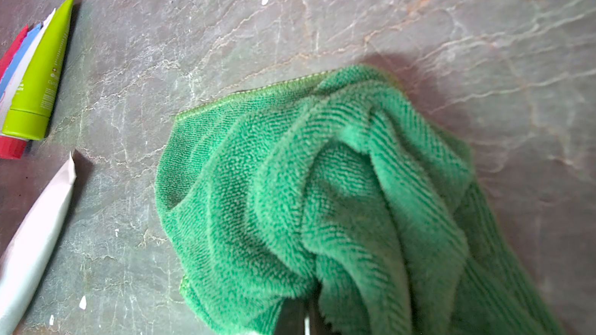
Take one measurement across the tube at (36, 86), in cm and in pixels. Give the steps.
Real size ≈ 13.3 cm
Opposite edges: (22, 137), (59, 7)
Size in the image = √((59 - 22)² + (137 - 7)²) = 135 px
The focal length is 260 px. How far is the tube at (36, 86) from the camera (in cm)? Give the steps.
Distance from the camera = focal length × real size / size in the image = 260 × 13.3 / 135 = 25.6 cm
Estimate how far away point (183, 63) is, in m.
0.178
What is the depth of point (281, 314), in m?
0.076
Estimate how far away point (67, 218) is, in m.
0.220
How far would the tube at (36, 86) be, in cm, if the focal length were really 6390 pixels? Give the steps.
Distance from the camera = focal length × real size / size in the image = 6390 × 13.3 / 135 = 629.5 cm
